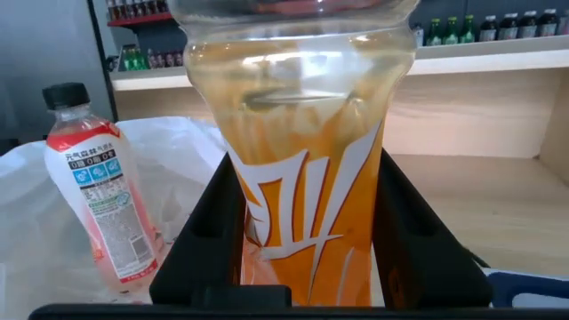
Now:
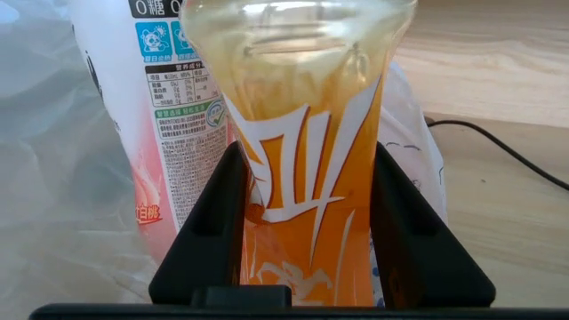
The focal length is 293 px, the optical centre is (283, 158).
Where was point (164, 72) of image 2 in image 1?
[89, 188]
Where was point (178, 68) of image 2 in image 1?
[96, 185]
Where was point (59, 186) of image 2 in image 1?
[54, 244]
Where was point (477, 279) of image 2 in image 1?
on the gripper
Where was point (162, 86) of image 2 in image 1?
[89, 194]
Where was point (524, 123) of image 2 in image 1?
[411, 157]
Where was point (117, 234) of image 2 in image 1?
[91, 271]
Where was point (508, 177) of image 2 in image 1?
hidden
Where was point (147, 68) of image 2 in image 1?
[80, 187]
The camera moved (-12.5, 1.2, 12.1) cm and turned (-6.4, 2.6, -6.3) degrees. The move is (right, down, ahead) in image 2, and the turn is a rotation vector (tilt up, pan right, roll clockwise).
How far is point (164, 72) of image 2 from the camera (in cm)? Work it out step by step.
In image 1: (89, 188)
Lens distortion: small
Without the rotation = (89, 188) rotated by (6.4, -2.6, 6.3) degrees = (69, 133)
Disparity in x = 69 - 164 = -95 px
Pixels from centre = 69 - 283 = -214 px
Depth = (focal length × move right - pixels from centre × move ahead) / disparity = (293 × (-12.5) - (-214) × 12.1) / (-95) = (-3662.5 - (-2589.4)) / (-95) = -1073.1 / (-95) = 11.3 cm
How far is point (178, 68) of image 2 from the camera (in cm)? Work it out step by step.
In image 1: (96, 185)
Lens distortion: small
Without the rotation = (96, 185) rotated by (6.4, -2.6, 6.3) degrees = (77, 131)
Disparity in x = 77 - 178 = -101 px
Pixels from centre = 77 - 283 = -206 px
Depth = (focal length × move right - pixels from centre × move ahead) / disparity = (293 × (-12.5) - (-206) × 12.1) / (-101) = (-3662.5 - (-2492.6)) / (-101) = -1169.9 / (-101) = 11.6 cm
